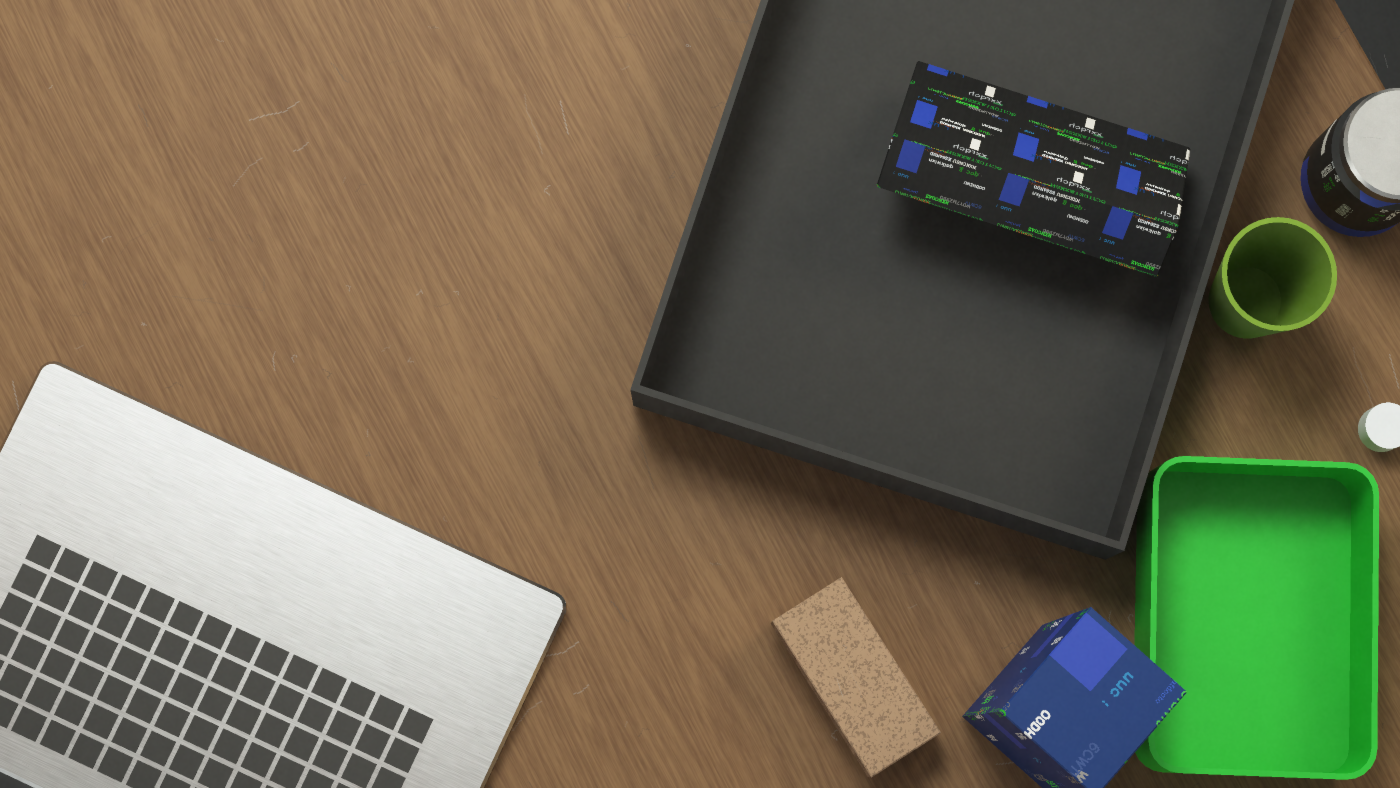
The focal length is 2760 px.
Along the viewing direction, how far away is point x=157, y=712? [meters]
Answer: roughly 1.64 m
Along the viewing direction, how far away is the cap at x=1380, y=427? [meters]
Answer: roughly 1.66 m
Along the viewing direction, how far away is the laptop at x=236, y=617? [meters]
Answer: roughly 1.65 m
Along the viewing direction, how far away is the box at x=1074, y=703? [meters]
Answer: roughly 1.45 m
